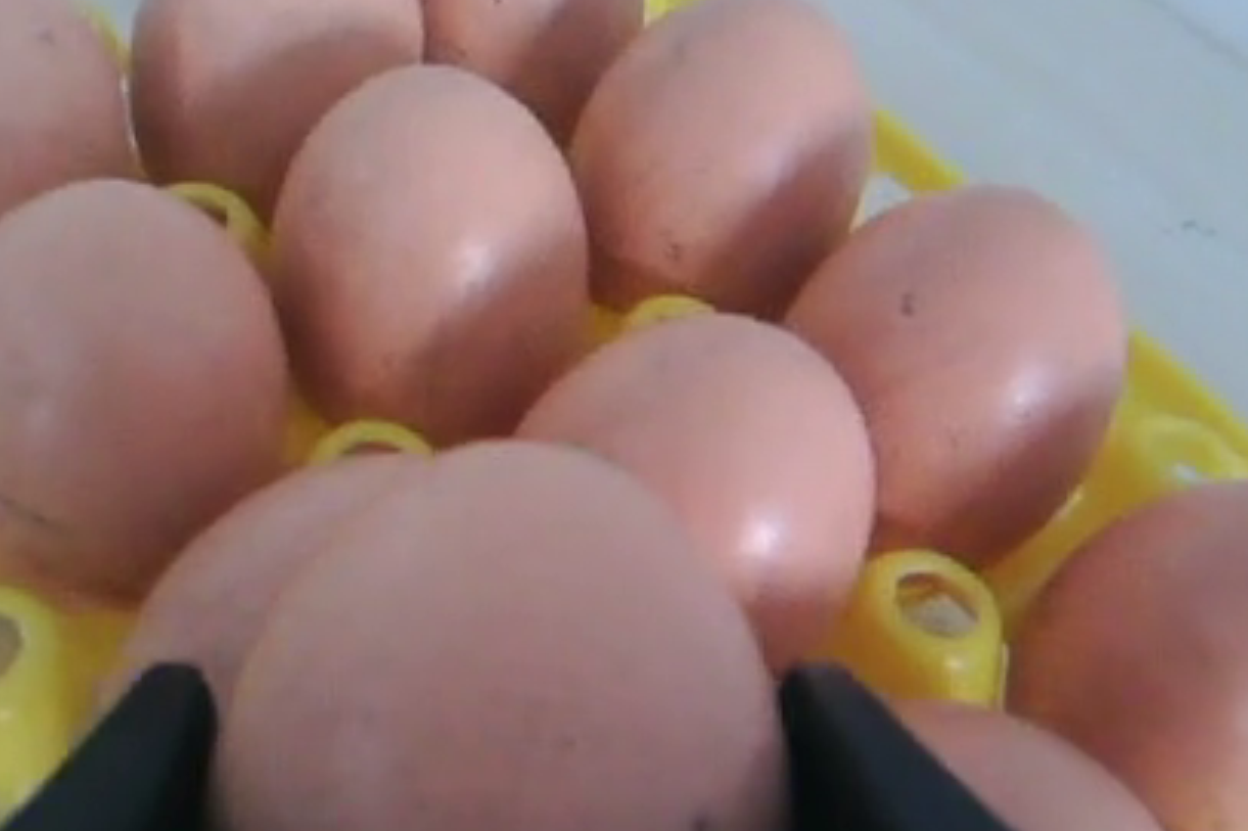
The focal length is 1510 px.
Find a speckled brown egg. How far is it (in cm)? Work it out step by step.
Pixel: (970, 311)
Edge pixels: (911, 199), (1040, 524)
Span in the image = sqrt((1040 - 911)^2 + (524 - 199)^2) = 350 px
True span: about 4.4 cm
Distance from the camera = focal length * true span / span in the image = 1510 * 4.4 / 350 = 19.0 cm
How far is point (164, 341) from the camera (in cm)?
16.4
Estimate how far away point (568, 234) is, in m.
0.192
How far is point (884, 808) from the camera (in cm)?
9.5
